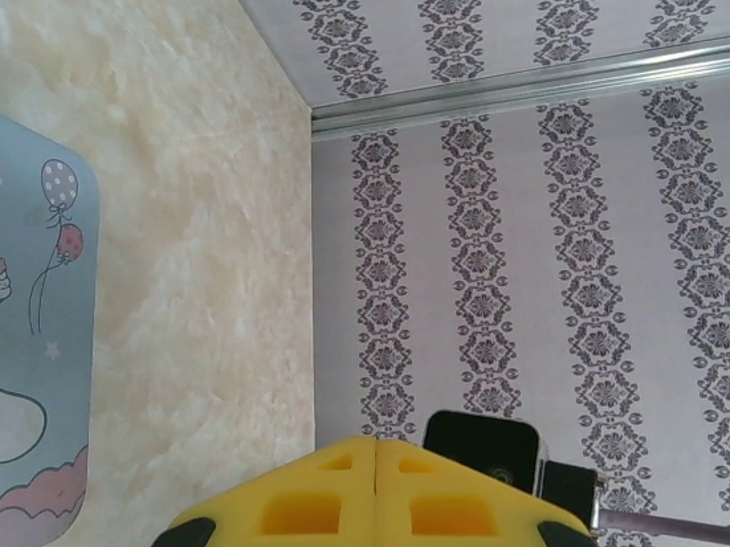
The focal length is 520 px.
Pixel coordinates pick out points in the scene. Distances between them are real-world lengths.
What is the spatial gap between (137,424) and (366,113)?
22.58 inches

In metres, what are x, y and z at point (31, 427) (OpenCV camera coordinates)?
(-0.100, 0.046, 0.156)

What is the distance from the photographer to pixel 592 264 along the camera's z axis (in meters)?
0.651

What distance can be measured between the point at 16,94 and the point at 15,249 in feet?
0.457

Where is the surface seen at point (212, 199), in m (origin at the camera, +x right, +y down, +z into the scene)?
(-0.125, -0.061, 0.430)

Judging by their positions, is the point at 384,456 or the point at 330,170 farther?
the point at 330,170

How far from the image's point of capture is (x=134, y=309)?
1.054 feet

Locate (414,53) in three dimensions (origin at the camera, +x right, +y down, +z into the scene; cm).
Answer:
(6.4, -28.4, 67.0)

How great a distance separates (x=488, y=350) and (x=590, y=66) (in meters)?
0.404

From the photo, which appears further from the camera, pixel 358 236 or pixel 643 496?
pixel 358 236

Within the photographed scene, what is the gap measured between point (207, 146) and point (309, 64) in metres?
0.307

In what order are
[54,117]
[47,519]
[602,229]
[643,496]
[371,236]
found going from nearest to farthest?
1. [47,519]
2. [54,117]
3. [643,496]
4. [602,229]
5. [371,236]

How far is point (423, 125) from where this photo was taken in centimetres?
76.0

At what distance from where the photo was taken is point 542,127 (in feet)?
2.337

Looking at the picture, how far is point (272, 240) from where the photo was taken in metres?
0.542

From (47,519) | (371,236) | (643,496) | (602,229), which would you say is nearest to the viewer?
(47,519)

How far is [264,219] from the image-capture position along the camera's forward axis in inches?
20.79

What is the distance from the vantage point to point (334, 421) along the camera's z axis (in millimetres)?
680

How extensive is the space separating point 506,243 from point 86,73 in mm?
525

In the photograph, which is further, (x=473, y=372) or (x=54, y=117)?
(x=473, y=372)

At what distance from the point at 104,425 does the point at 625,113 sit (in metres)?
0.701

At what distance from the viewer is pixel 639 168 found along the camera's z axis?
2.182ft

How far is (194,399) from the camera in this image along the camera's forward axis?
0.375 metres
